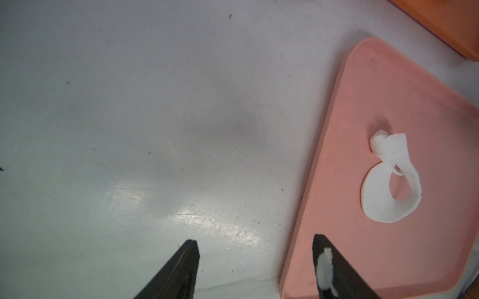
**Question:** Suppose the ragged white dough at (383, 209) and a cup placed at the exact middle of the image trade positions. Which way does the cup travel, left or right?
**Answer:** Right

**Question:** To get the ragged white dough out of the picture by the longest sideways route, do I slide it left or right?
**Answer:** Left

